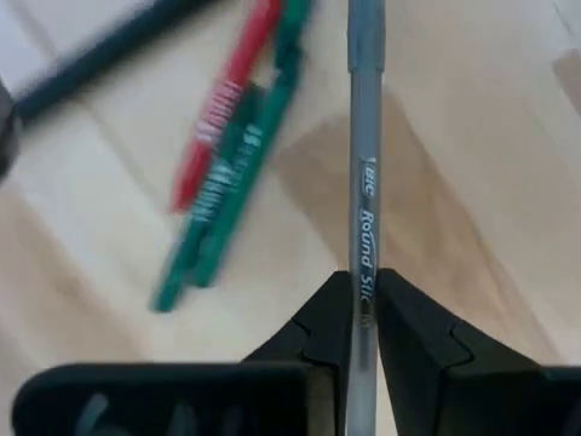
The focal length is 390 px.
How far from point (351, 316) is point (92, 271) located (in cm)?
11.9

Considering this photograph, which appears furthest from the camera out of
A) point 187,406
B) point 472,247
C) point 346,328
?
point 472,247

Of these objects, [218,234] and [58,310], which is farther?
[58,310]

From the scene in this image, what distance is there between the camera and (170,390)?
3.6 centimetres

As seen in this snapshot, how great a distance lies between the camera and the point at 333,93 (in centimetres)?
12.6

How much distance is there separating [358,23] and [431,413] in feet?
0.301

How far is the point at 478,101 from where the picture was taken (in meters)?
0.117

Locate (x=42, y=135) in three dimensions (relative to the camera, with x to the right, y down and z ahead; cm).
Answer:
(-8.9, -3.0, 15.1)

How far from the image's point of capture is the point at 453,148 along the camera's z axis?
0.121 meters

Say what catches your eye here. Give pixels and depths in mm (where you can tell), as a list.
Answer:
- clear-barrelled ballpoint pen (363, 158)
- green crayon pencil (229, 182): 133 mm

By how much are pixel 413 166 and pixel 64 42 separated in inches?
4.95

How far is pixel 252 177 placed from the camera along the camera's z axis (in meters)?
0.134

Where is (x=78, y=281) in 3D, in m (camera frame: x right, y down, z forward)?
(-0.082, 0.025, 0.160)

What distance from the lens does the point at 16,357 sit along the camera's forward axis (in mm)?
173

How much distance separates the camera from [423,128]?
0.122 m

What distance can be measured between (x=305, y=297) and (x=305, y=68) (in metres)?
0.078

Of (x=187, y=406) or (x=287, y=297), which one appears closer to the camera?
(x=187, y=406)

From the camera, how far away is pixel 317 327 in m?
0.071
